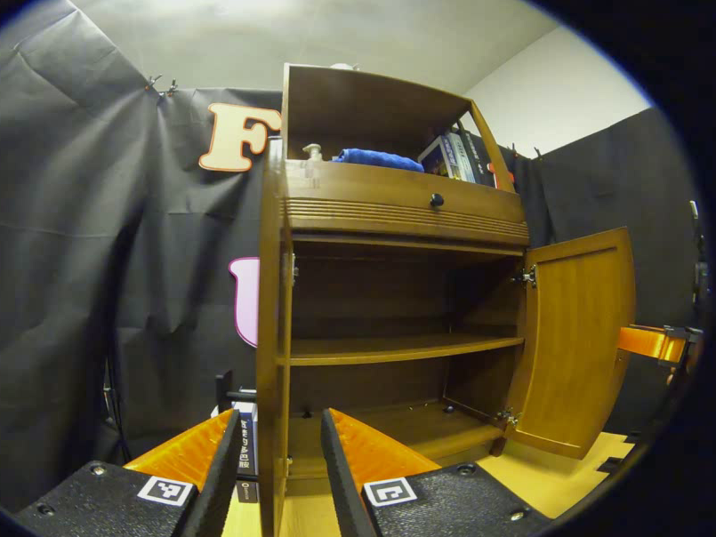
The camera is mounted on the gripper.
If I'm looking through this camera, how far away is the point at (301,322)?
755 mm
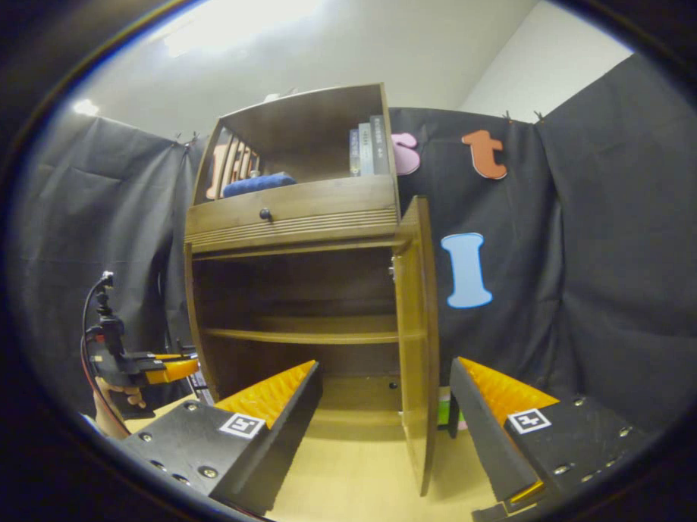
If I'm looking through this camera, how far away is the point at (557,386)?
629 mm
